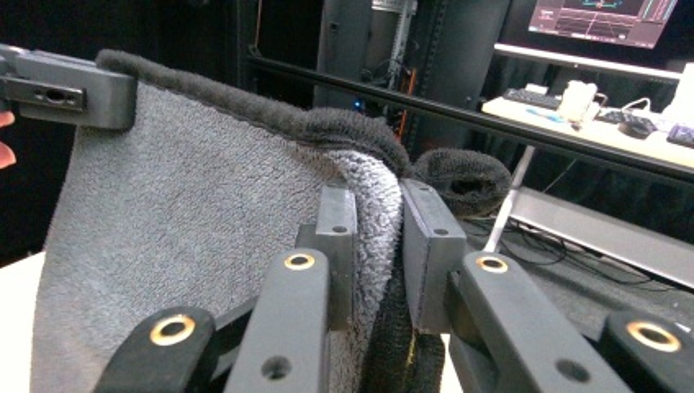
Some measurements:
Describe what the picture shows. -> A robotic gripper pinches a fuzzy two-tone grey cloth that another gripper holds at its upper left corner, with a desk, a monitor and dark equipment in the background.
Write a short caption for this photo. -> Gripper jaws pinching a grey towel
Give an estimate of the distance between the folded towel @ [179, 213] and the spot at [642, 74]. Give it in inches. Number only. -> 57.5
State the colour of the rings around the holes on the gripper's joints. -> The rings are gold.
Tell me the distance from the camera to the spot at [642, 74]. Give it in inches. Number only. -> 44.2
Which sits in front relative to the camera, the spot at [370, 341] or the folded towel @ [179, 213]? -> spot at [370, 341]
